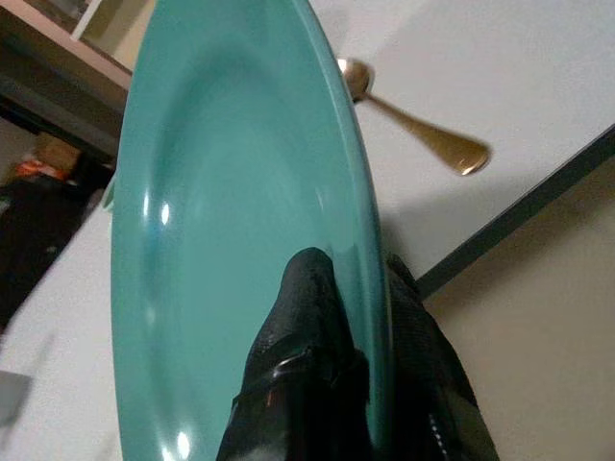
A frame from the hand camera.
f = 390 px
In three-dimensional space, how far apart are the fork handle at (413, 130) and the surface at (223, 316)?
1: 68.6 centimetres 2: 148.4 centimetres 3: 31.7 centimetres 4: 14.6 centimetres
4: 14.6 centimetres

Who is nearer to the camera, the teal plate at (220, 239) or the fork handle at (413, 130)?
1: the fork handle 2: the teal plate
2: the teal plate

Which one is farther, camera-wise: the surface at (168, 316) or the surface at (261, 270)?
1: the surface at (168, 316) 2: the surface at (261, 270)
1: the surface at (168, 316)

